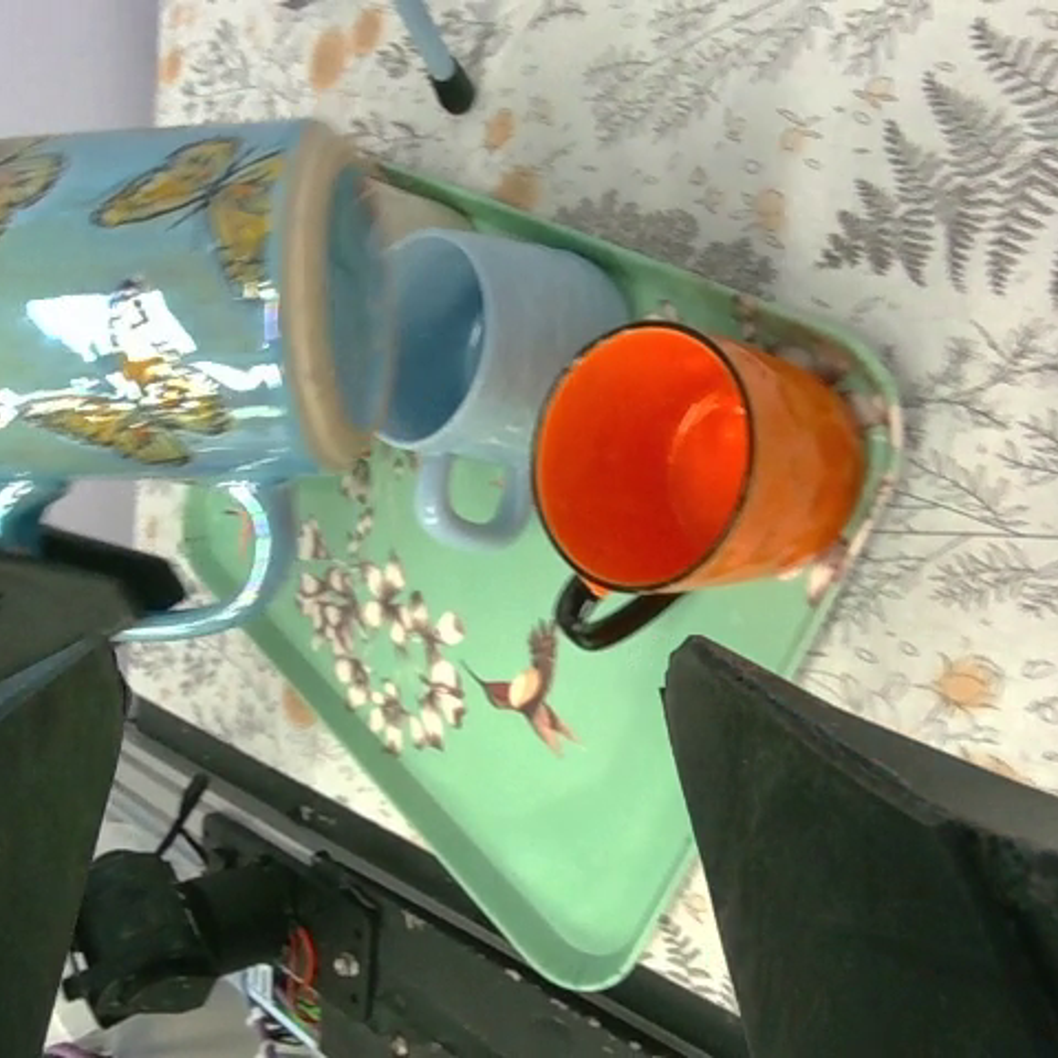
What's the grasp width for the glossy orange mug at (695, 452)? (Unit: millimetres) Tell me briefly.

111 millimetres or so.

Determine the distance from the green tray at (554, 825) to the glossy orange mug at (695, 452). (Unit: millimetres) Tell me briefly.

approx 189 millimetres

